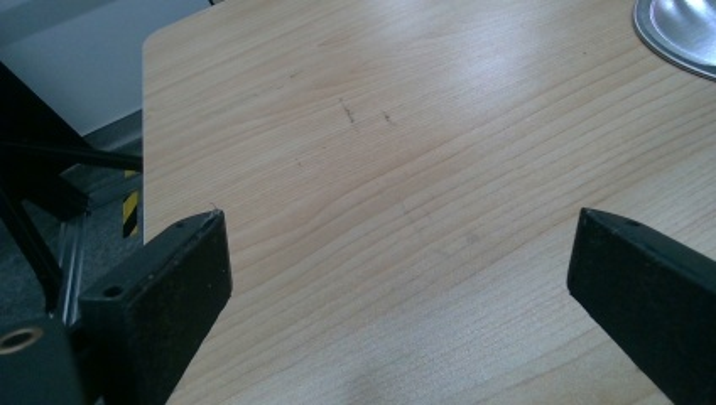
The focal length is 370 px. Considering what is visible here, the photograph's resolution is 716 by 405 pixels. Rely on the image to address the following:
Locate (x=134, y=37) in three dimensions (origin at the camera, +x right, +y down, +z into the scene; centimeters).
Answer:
(-73.0, -53.8, 118.5)

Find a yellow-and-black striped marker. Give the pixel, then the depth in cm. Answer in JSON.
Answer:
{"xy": [129, 211], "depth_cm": 112.6}

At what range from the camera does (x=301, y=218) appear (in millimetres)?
205

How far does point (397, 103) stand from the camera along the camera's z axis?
241mm

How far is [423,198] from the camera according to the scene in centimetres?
19.4

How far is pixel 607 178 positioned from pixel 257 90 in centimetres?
24.2

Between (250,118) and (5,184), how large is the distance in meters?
1.13

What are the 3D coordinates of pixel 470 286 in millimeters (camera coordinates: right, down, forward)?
(49, 37, 162)

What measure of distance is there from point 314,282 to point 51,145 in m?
1.25

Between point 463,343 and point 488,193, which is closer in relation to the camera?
point 463,343

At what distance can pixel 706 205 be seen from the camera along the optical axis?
157 millimetres

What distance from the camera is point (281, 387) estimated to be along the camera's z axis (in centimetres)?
15.6

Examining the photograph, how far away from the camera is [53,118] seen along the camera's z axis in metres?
1.04

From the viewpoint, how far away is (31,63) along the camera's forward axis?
1.12 m

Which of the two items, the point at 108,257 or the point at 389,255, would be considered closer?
the point at 389,255

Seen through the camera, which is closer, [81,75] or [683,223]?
[683,223]

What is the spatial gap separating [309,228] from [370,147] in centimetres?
6.3

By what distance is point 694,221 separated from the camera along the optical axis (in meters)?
0.15
